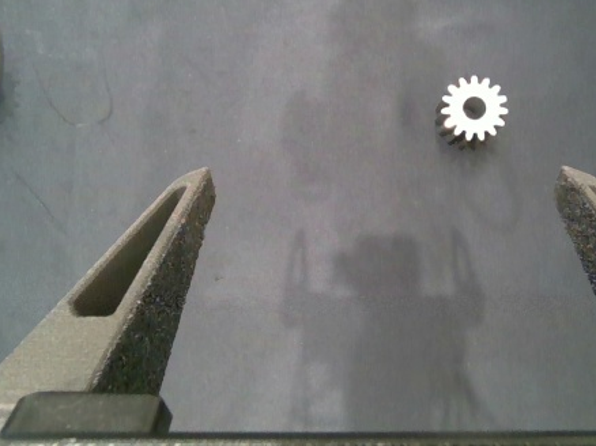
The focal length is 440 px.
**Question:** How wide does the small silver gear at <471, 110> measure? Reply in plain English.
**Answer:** Looks like 43 millimeters.

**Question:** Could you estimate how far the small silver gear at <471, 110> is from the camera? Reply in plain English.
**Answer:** 289 millimeters, roughly.

